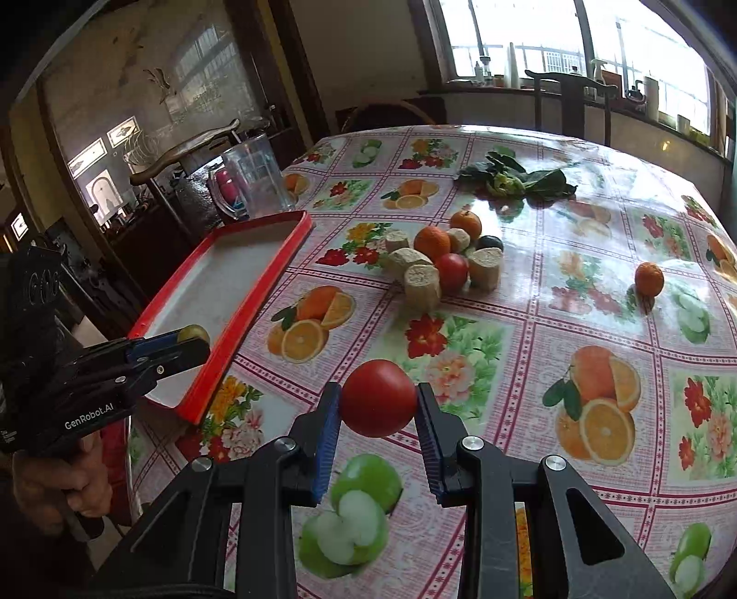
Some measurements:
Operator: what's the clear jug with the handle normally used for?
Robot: holding and pouring drinks
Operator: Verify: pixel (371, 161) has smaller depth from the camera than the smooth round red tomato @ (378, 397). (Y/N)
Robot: N.
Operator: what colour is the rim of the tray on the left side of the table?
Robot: The tray's rim is red.
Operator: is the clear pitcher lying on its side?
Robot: No, it's standing upright.
